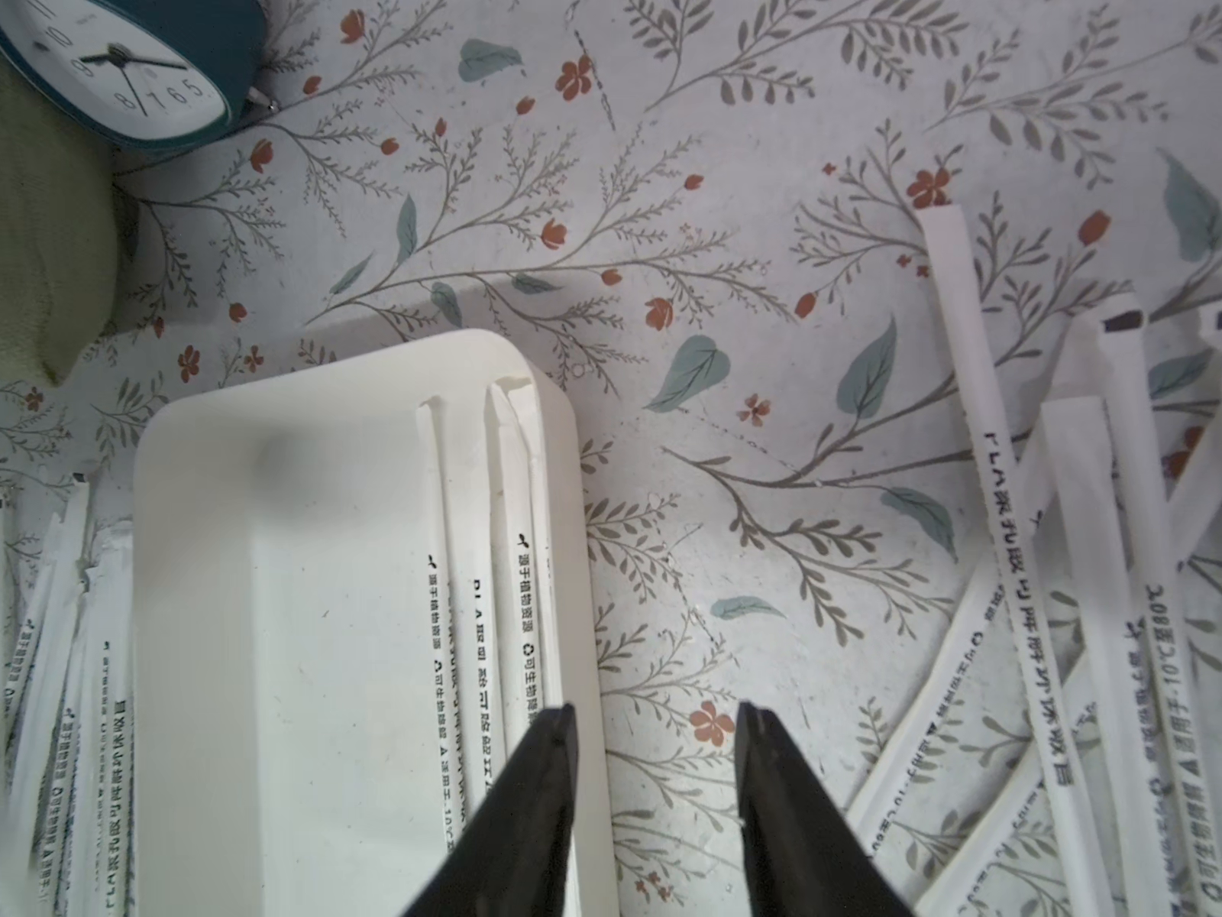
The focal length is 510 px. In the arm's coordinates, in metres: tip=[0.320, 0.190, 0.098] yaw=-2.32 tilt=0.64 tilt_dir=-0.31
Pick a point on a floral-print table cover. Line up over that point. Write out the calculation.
Floral-print table cover: at (719, 239)
Spot straight below the gripper: (731, 635)
Offset right in the picture ≈ -0.003 m
Offset up in the picture ≈ 0.132 m
Picture right, in the arm's axes = (cos(yaw), sin(yaw)) = (cos(-2.32), sin(-2.32)) = (-0.681, -0.732)
Picture up, in the arm's axes = (-sin(yaw), cos(yaw)) = (0.732, -0.681)
Move = offset right × picture right + offset up × picture up = -0.003 × (-0.681, -0.732) + 0.132 × (0.732, -0.681) = (0.099, -0.088) m
Target = tip + move = (0.320, 0.190) + (0.099, -0.088) = (0.419, 0.102) m
Length of the move = √(0.099² + (-0.088)²) = 0.132 m
Already lined up (within 0.02 m)? 0.132 ≥ 0.02, so no
